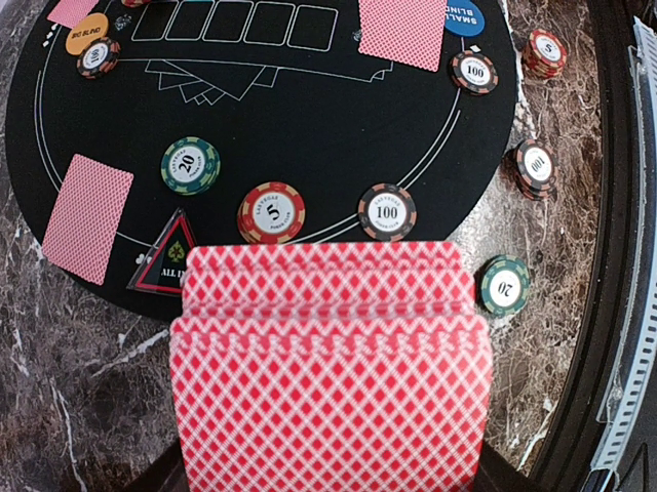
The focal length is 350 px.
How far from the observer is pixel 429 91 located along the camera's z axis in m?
0.24

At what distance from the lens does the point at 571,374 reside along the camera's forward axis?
0.23m

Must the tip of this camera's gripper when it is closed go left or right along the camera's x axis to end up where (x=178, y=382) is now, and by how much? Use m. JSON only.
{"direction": "left", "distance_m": 0.030}

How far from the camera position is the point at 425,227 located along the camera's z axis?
235 millimetres

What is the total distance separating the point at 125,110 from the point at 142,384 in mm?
215

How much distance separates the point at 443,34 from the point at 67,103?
330 mm

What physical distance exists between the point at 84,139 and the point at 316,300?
27.2 cm

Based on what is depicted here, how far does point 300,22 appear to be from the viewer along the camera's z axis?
24.2cm

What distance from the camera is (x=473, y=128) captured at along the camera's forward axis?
23.9 cm

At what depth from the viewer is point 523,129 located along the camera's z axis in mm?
242

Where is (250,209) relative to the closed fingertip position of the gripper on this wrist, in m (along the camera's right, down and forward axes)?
(-0.046, -0.078, 0.129)

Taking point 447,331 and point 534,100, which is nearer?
point 447,331

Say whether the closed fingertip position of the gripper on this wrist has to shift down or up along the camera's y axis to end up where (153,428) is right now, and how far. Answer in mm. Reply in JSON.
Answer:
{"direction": "down", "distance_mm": 88}

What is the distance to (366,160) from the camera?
23.7cm

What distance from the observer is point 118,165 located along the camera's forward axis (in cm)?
23.5

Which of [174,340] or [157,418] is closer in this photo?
[174,340]

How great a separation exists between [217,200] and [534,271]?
0.24 m

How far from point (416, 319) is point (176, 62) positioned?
0.900ft

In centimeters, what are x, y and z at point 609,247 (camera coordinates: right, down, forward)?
(25.6, 0.0, 23.8)

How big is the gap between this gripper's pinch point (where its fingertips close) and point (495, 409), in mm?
207

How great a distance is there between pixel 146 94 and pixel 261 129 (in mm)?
103

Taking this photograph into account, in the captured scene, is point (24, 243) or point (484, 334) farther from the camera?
point (24, 243)

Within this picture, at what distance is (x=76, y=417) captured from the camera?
22.8 cm

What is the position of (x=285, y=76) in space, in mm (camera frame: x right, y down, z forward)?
(-25, -127, 240)

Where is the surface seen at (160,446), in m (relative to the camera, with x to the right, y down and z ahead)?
(-0.125, 0.157, 0.228)
